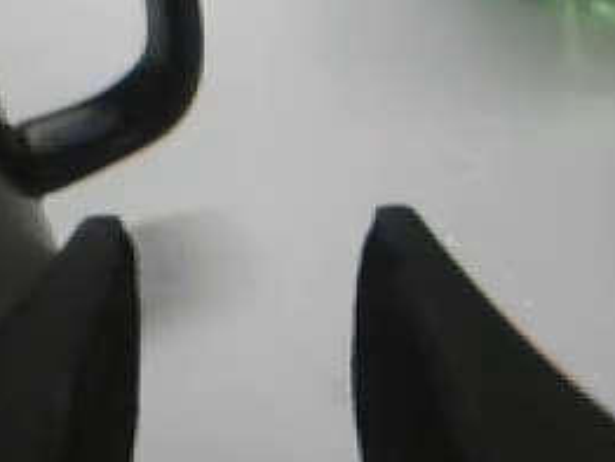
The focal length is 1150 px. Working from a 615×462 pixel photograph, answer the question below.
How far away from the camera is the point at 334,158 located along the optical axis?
0.198 meters

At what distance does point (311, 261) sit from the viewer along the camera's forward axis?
0.599 feet

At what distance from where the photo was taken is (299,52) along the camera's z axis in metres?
0.217

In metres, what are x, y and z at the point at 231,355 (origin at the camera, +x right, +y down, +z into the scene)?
(-0.011, 0.018, 0.172)

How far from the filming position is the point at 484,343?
95mm

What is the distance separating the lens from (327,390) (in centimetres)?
16.7

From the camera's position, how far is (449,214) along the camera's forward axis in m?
0.188

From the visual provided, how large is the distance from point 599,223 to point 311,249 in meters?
0.045

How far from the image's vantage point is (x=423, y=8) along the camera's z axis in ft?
0.734

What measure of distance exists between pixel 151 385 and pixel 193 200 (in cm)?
3.6

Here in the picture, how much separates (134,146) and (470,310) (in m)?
0.072

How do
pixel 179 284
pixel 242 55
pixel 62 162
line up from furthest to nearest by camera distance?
pixel 242 55
pixel 179 284
pixel 62 162

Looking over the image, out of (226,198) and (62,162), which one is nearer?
(62,162)

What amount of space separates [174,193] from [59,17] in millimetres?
58

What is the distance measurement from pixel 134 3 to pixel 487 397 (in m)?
0.162

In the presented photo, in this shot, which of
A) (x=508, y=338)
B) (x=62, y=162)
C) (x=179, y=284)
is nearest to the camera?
(x=508, y=338)

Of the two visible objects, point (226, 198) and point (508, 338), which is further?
point (226, 198)

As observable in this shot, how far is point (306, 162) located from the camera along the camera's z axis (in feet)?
0.647

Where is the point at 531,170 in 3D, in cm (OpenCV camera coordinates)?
(3.7, -1.0, 19.3)

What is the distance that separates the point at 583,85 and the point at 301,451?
0.087 meters

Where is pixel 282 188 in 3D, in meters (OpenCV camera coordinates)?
(-0.004, -0.007, 0.193)

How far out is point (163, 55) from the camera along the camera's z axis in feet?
0.515
